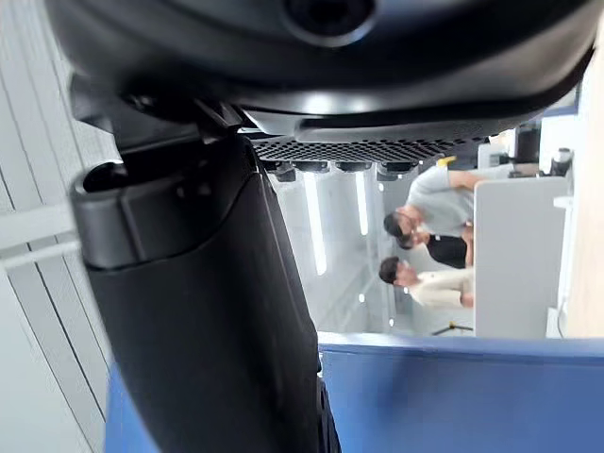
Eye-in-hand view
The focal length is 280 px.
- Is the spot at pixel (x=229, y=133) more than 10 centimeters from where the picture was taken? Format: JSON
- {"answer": false}
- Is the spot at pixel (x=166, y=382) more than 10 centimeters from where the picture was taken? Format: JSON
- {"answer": false}
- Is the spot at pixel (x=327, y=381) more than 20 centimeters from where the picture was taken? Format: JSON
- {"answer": false}
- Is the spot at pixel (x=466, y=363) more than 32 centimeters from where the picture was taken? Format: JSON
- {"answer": false}
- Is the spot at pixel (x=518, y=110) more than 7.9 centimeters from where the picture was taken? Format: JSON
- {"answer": false}
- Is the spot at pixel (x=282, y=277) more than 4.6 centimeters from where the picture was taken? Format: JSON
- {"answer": true}
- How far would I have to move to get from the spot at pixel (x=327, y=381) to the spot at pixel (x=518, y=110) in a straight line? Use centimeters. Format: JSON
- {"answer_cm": 14.2}
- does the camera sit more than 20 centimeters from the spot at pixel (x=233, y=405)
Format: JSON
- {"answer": false}
